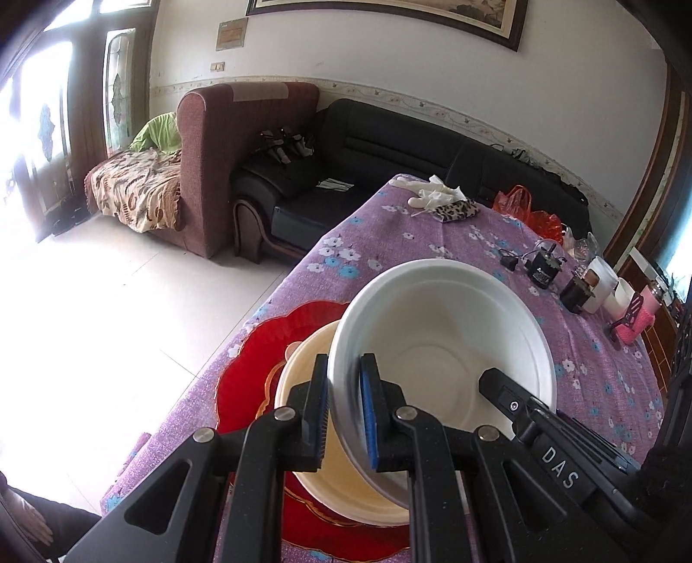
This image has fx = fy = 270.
Query: please estimate depth for the spot at pixel (x=410, y=159)
[cm]
Result: 132.8 centimeters
Query: How far away does the spot at pixel (x=569, y=355) sit from the point where this was shot? [cm]
Result: 30.4 centimeters
Query: For this image, is the camera closer to the spot at pixel (x=546, y=230) or not, when compared with the spot at pixel (x=438, y=171)? True or false?
Result: true
Query: If I'm looking through this camera, how far away is the spot at pixel (x=465, y=468)? [cm]
Result: 6.3 centimeters
Query: Does the spot at pixel (x=281, y=321) sit beyond the 14 centimeters mark from the camera? True or false?
Result: true
Query: What's the camera's distance to the spot at pixel (x=491, y=136)? [cm]
Result: 126.9 centimeters
